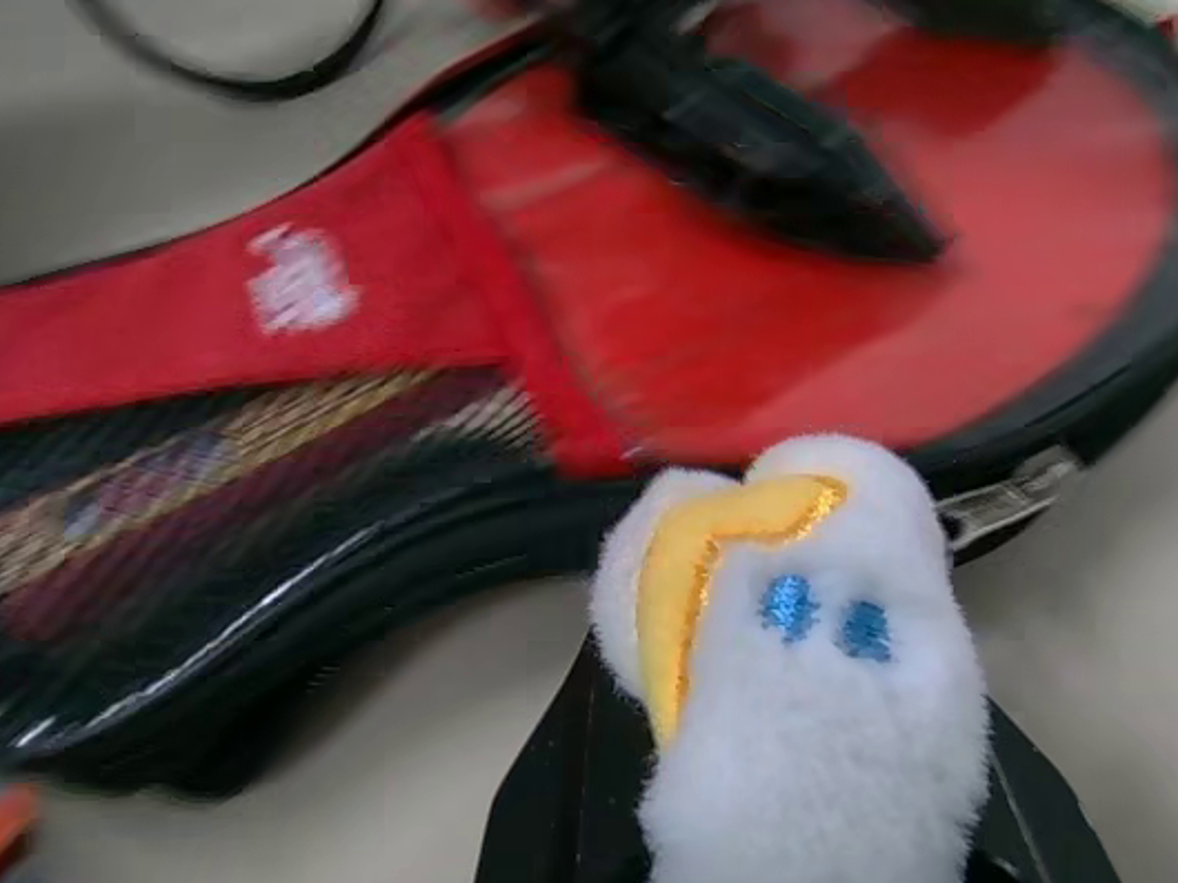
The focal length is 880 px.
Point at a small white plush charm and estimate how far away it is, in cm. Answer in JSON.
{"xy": [796, 668], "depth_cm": 6.2}
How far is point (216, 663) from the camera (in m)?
0.13
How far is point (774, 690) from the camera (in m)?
0.06
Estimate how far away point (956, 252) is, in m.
0.15
